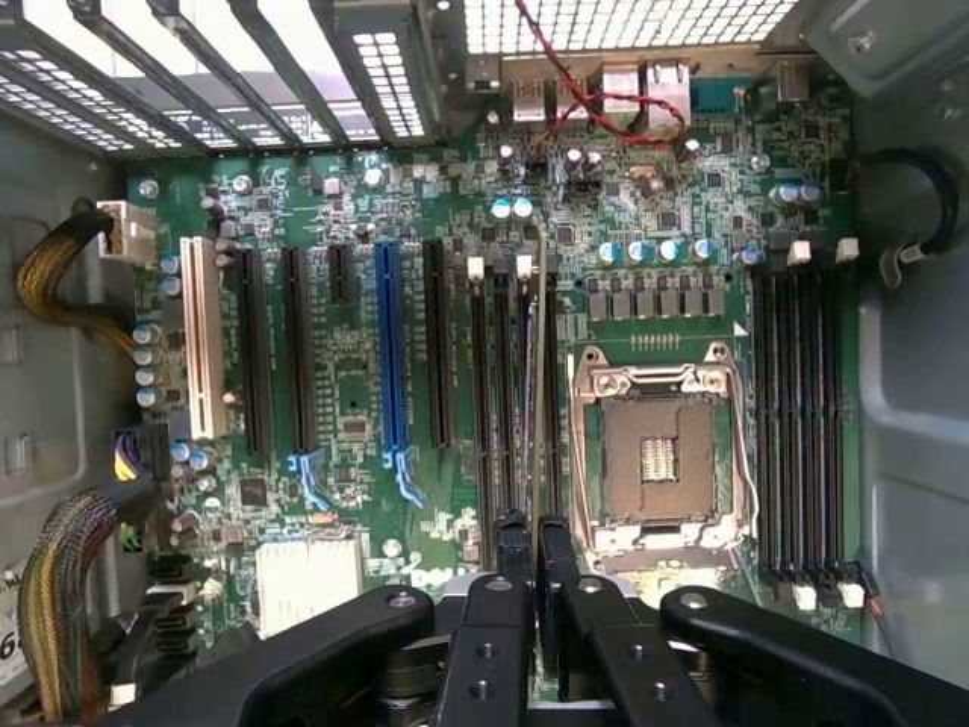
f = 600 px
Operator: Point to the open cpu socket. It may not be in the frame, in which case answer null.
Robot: 659,456
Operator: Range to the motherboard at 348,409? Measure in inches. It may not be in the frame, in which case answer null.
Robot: Looks like 10.5 inches.
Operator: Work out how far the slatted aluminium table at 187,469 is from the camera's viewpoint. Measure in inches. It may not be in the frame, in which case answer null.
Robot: null
